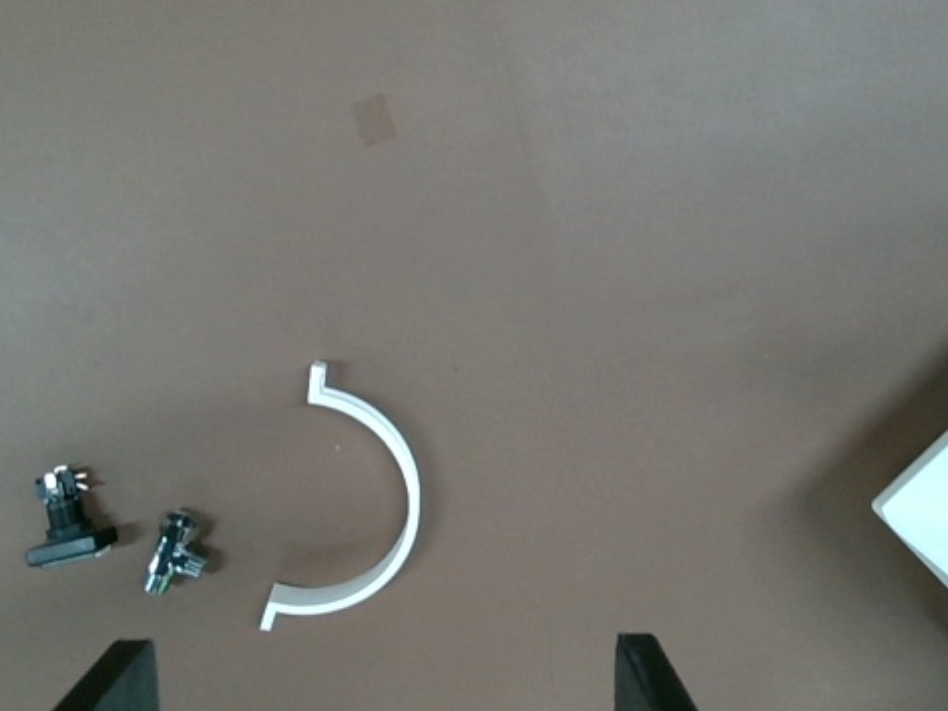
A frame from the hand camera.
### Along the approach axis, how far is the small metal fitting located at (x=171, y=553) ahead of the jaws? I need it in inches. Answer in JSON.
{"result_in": 14.8}

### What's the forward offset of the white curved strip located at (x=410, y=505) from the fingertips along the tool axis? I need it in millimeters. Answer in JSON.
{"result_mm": 377}

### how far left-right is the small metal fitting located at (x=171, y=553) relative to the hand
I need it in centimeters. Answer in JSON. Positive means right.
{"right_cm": -18.0}

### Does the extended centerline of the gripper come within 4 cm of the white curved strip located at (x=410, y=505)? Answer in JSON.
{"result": false}

